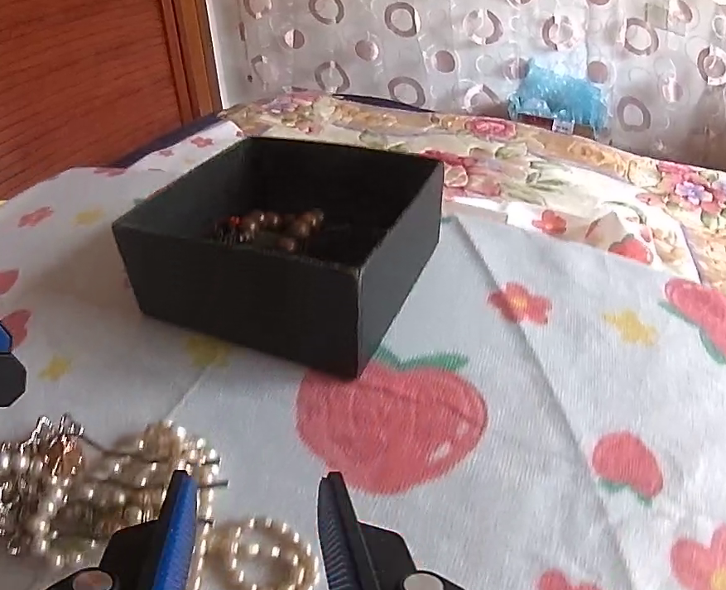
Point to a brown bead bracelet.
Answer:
[281, 223]

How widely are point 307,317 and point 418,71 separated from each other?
200.0 centimetres

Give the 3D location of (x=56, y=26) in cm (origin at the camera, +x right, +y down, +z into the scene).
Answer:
(-59.9, -60.3, 82.8)

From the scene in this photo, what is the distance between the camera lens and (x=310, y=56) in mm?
2053

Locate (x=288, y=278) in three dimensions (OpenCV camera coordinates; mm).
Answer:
(-29, -6, 196)

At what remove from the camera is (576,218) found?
0.882 meters

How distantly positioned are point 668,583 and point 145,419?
0.220 meters

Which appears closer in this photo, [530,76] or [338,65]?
[530,76]

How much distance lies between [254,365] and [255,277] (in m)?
0.044

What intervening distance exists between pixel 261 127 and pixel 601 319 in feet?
3.685

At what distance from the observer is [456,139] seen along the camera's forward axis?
1.249 m

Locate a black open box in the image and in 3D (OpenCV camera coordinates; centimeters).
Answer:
[286,269], at (-2.9, -1.0, 19.4)

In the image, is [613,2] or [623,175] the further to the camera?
[613,2]

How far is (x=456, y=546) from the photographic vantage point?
155 mm

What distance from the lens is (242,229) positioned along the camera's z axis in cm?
27.7

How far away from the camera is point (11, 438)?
180mm

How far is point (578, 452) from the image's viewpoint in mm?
187

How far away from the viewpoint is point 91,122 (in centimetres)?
99.7

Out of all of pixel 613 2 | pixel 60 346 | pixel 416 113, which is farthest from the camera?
pixel 613 2
